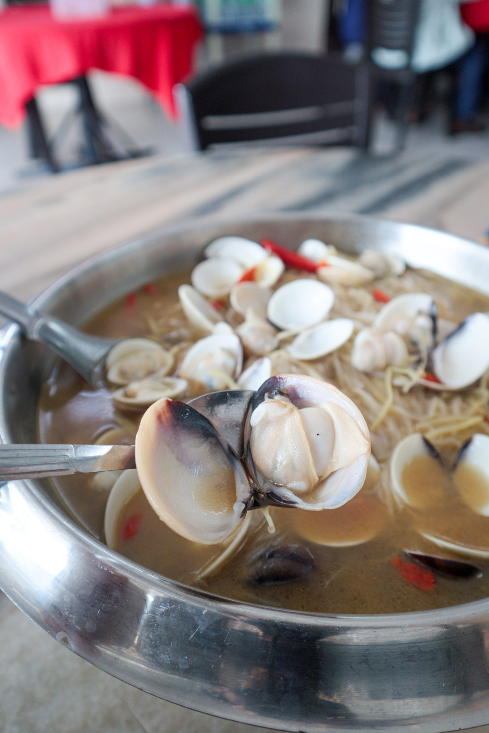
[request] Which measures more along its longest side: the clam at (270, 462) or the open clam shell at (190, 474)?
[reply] clam
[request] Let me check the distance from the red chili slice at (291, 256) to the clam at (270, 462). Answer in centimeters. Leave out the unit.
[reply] 16.9
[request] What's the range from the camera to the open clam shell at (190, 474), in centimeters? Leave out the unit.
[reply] 19.3
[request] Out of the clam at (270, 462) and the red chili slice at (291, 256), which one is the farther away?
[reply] red chili slice
